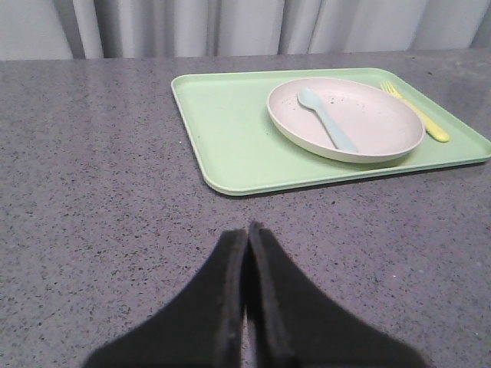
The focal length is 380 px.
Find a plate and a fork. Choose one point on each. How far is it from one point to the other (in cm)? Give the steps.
Plate: at (384, 128), depth ≈ 50.3 cm
Fork: at (433, 129), depth ≈ 50.8 cm
Offset across the image ≈ 6.7 cm
Depth offset = 50.8 - 50.3 = 0.5 cm
Total distance = sqrt(offset across the image^2 + depth offset^2) = sqrt(6.7^2 + 0.5^2) = 6.7 cm
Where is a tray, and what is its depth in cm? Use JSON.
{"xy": [244, 157], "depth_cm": 42.8}
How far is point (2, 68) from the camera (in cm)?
54.6
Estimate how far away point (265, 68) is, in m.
0.65
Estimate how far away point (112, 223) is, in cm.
33.4
